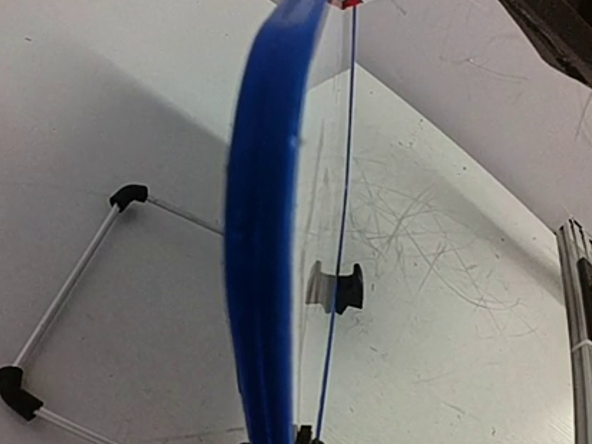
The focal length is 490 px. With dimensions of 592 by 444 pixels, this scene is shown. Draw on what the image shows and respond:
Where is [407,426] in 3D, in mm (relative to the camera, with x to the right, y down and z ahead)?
(73, 132, 293)

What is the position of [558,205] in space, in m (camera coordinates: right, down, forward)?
(0.433, -0.025, 0.728)

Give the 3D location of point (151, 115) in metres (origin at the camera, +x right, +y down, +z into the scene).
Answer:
(-0.115, -0.085, 0.370)

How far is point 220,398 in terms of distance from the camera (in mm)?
240

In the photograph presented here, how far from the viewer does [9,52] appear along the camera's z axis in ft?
1.07

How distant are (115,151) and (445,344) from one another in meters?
0.29

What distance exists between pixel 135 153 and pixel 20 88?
0.10 m

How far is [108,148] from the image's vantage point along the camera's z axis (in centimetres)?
31.9

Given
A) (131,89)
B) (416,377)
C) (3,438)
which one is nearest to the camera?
(3,438)

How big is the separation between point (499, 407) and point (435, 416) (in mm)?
83

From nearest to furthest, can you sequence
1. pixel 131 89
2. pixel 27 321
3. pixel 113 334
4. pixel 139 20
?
pixel 27 321 → pixel 113 334 → pixel 131 89 → pixel 139 20

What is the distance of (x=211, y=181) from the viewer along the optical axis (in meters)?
0.35

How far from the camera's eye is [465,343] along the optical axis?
0.39 meters

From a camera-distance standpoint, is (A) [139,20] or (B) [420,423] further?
(A) [139,20]

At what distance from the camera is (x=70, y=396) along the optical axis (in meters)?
0.20

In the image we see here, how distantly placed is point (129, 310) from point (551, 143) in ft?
2.24

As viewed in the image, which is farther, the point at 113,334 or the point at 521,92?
the point at 521,92

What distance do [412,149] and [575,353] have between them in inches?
12.58

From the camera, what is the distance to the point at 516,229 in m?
0.62

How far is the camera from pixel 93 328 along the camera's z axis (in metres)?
0.23

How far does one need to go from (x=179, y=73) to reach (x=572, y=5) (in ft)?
1.19

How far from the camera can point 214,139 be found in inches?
15.44

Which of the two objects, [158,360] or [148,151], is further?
[148,151]
